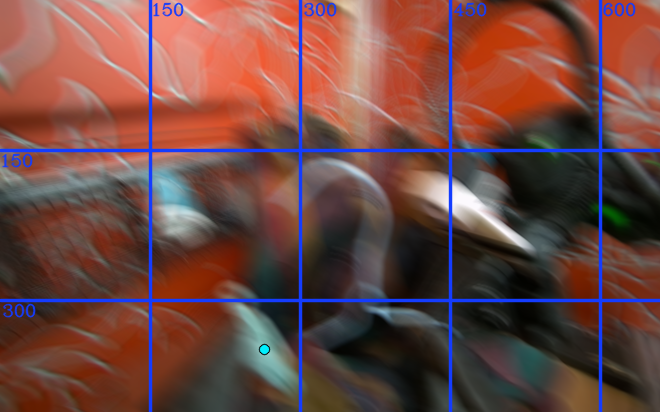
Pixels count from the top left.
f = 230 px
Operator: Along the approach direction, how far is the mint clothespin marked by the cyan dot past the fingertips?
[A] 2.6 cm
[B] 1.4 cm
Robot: A
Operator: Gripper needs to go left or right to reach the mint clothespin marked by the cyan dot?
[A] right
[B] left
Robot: B
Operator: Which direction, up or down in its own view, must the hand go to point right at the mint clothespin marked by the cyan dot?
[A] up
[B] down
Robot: B
